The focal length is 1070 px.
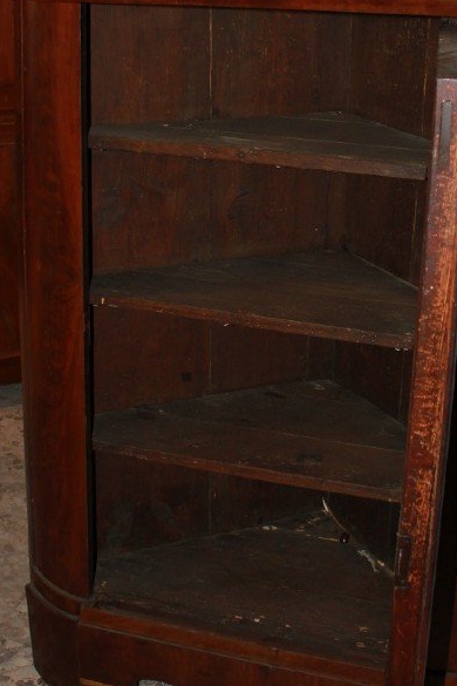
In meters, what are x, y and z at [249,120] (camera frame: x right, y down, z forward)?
(0.03, -0.37, 1.75)

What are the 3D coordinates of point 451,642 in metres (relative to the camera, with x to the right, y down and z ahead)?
(0.34, 0.46, 1.68)

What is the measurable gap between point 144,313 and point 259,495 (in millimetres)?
441

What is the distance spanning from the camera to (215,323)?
193 centimetres

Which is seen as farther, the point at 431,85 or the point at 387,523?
the point at 387,523

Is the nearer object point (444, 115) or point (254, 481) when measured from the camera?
point (444, 115)

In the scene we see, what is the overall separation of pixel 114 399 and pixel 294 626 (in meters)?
0.49

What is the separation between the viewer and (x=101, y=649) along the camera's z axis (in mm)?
1854

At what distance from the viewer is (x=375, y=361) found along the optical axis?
190 cm

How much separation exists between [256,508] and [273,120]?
30.0 inches

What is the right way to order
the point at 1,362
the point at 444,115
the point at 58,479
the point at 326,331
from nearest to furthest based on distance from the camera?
the point at 444,115 → the point at 326,331 → the point at 58,479 → the point at 1,362

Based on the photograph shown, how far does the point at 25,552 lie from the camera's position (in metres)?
2.38

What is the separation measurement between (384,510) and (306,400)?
0.79ft

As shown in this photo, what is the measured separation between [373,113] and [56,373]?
0.68 meters

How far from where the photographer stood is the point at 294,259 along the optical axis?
6.13 feet

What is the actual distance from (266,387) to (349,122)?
54 centimetres

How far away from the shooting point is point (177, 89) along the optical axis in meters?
1.75

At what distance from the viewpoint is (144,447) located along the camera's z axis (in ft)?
5.75

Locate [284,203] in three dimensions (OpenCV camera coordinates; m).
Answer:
(0.10, -0.25, 1.88)

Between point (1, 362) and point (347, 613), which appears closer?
point (347, 613)

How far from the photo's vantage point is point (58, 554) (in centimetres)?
186

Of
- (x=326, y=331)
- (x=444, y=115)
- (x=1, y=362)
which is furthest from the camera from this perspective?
(x=1, y=362)

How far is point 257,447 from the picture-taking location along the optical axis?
1.74m
